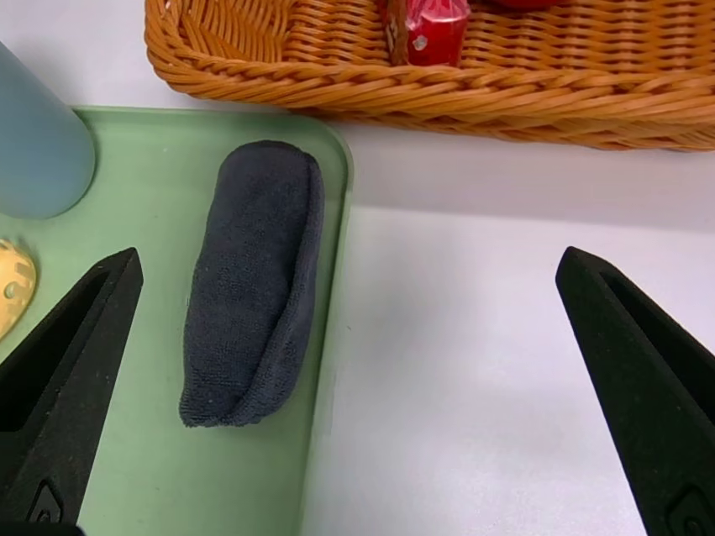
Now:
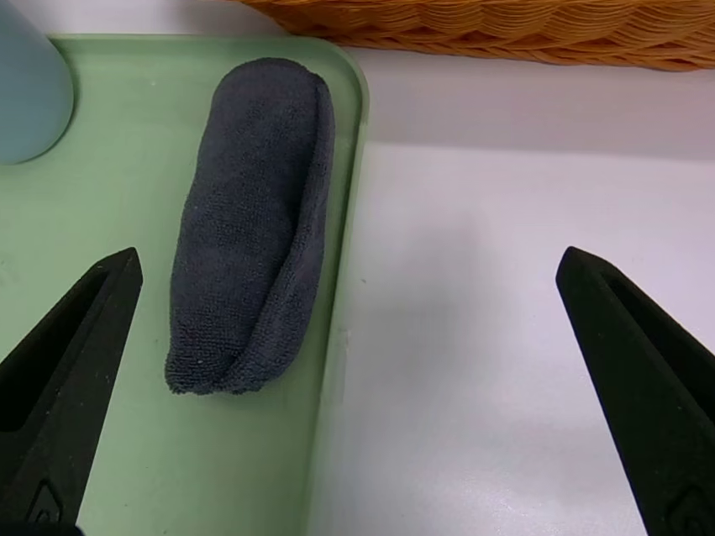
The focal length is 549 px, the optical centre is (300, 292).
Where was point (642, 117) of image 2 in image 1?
[586, 187]
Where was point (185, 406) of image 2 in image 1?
[195, 435]
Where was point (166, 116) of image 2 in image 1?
[177, 179]
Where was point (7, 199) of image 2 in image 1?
[35, 250]
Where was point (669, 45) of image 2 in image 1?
[602, 133]
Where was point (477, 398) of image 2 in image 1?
[446, 430]
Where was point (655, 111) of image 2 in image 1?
[597, 183]
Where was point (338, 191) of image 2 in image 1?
[327, 248]
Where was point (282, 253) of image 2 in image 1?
[280, 308]
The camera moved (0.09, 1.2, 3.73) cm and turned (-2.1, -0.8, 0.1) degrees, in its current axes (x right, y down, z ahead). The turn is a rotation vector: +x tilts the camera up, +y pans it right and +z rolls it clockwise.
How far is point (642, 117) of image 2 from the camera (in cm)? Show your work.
Match in image 1: (586, 187)
Lens distortion: small
With the camera's turn undone = (586, 187) rotated by (2.1, 0.8, -0.1) degrees = (598, 165)
Disparity in y = 165 - 117 = 48 px
Pixels from centre = 165 - 292 = -127 px
Depth = (focal length × move down - pixels from centre × move ahead) / disparity = (549 × 1.2 - (-127) × 3.73) / 48 = (658.8 - (-473.71)) / 48 = 1132.51 / 48 = 23.6 cm
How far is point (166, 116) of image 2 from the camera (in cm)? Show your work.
Match in image 1: (177, 179)
Lens distortion: small
With the camera's turn undone = (177, 179) rotated by (2.1, 0.8, -0.1) degrees = (184, 158)
Disparity in y = 158 - 116 = 42 px
Pixels from centre = 158 - 292 = -134 px
Depth = (focal length × move down - pixels from centre × move ahead) / disparity = (549 × 1.2 - (-134) × 3.73) / 42 = (658.8 - (-499.82)) / 42 = 1158.62 / 42 = 27.6 cm
